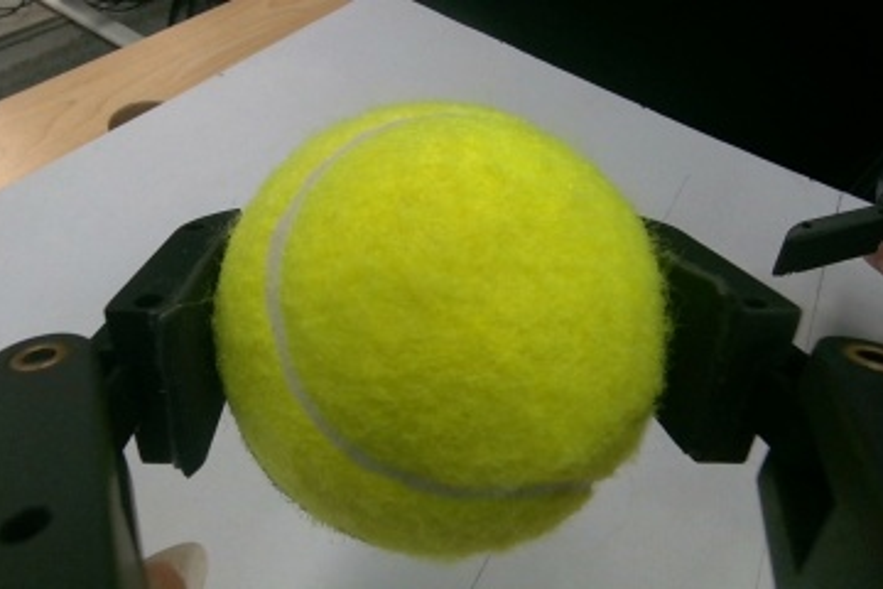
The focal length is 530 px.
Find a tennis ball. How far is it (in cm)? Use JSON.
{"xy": [440, 300], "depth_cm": 4.9}
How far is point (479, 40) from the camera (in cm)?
44.5
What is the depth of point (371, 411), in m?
0.051
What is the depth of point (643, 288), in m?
0.059
